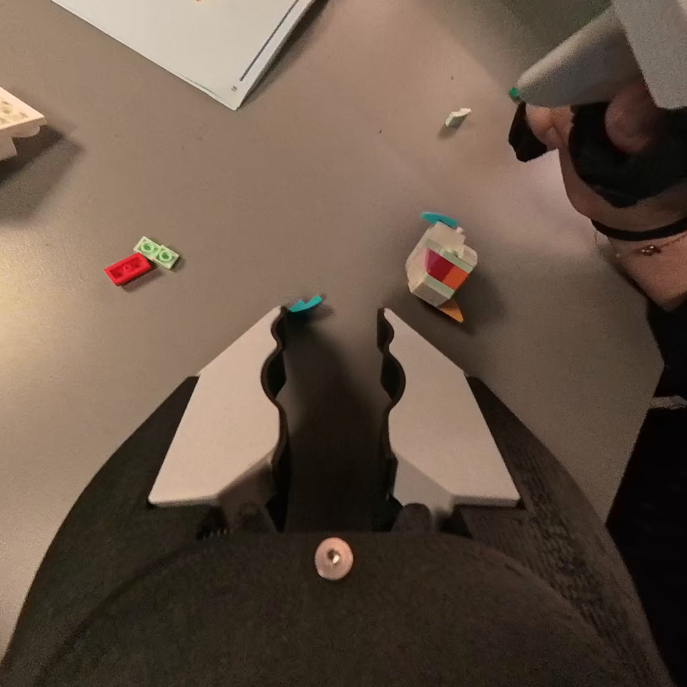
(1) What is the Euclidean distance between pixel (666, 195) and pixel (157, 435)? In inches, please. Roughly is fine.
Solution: About 8 inches.
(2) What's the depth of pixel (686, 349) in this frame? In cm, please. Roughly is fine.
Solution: About 21 centimetres.
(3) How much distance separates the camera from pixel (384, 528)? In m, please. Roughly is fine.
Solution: About 0.14 metres.
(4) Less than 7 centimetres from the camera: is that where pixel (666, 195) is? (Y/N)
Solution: N.
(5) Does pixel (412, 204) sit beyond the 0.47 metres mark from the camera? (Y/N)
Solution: N.
